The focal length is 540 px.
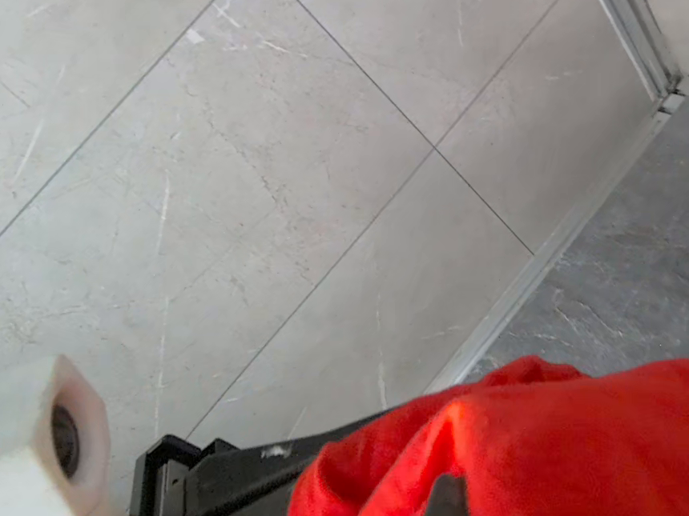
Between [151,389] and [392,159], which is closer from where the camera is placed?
[392,159]

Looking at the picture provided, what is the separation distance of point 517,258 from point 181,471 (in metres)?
0.551

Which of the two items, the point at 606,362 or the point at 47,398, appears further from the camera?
the point at 606,362

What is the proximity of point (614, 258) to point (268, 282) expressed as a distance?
37.5 centimetres

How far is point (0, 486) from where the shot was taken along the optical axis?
0.146 m

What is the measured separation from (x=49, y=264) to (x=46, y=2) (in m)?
0.209

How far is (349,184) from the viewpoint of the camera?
1.948 feet

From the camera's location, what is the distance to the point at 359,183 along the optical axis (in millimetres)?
596

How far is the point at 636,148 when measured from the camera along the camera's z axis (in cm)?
61.5

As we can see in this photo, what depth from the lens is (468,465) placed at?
0.301 feet

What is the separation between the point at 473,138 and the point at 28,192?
0.420 meters

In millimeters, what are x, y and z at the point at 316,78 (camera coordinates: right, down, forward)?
(-25, -168, 539)

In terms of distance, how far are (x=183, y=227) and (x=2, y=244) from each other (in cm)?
13.4

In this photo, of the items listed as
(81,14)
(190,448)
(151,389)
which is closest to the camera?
(190,448)

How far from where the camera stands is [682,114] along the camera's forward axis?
559 mm

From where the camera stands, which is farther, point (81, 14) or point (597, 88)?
point (597, 88)

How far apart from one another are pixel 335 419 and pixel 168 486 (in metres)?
0.510

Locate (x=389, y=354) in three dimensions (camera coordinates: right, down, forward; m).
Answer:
(0.063, 0.112, 0.700)

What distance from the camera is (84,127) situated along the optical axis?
0.512m

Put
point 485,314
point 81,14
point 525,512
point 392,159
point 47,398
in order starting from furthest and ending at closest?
point 485,314 > point 392,159 > point 81,14 > point 47,398 > point 525,512

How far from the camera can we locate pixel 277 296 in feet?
2.054

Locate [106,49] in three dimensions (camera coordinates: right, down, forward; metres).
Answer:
(-0.189, -0.165, 0.491)

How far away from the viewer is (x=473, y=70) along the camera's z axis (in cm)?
57.4
